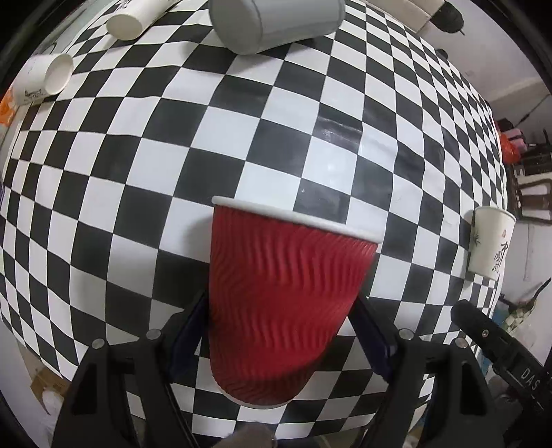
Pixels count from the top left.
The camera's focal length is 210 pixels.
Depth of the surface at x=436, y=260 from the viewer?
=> It's 18.7 centimetres away.
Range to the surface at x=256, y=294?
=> Close to 7.2 centimetres.
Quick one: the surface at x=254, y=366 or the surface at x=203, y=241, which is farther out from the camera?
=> The farther one is the surface at x=203, y=241.
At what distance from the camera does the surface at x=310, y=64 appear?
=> Approximately 15.7 centimetres.
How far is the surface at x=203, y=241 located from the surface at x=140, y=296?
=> Somewhere around 6.7 centimetres.
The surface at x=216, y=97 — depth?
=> Maybe 14.1 centimetres.
